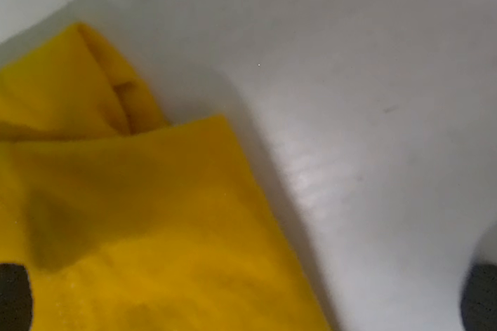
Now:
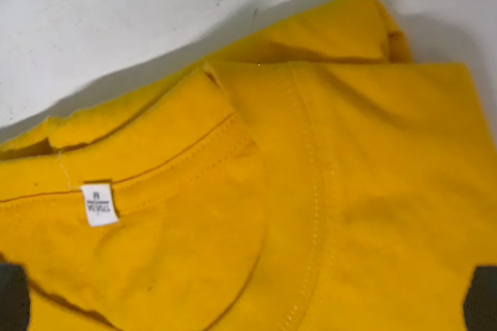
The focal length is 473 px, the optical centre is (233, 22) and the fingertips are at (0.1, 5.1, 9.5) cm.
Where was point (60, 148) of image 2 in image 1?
out of view
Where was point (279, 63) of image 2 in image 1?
out of view
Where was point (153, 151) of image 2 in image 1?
out of view
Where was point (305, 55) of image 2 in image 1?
[8, 132]
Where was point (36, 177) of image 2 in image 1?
out of view
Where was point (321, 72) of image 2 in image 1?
[21, 159]
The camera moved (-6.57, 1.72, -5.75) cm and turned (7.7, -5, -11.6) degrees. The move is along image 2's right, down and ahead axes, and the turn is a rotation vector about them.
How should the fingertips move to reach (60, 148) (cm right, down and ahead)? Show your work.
Same point in image 1: out of view, so can't triangulate
Depth by eye ≈ 18.7 cm
Right of the camera ≈ -6.8 cm
Down from the camera ≈ 4.7 cm
Offset = (right, down, depth) - fingertips = (-6.8, 4.7, 18.7) - (0.1, 5.1, 9.5) = (-6.9, -0.4, 9.2) cm
Between the fingers? no
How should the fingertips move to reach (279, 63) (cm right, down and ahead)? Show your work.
Same point in image 1: out of view, so can't triangulate
Depth by eye ≈ 14.9 cm
Right of the camera = (x - centre x) · depth / focal length = (279 - 233) · 14.9 / 473 = 1.4 cm
Down from the camera = (y - centre y) · depth / focal length = (63 - 22) · 14.9 / 473 = 1.3 cm
Offset = (right, down, depth) - fingertips = (1.4, 1.3, 14.9) - (0.1, 5.1, 9.5) = (1.3, -3.8, 5.4) cm
Between the fingers? no
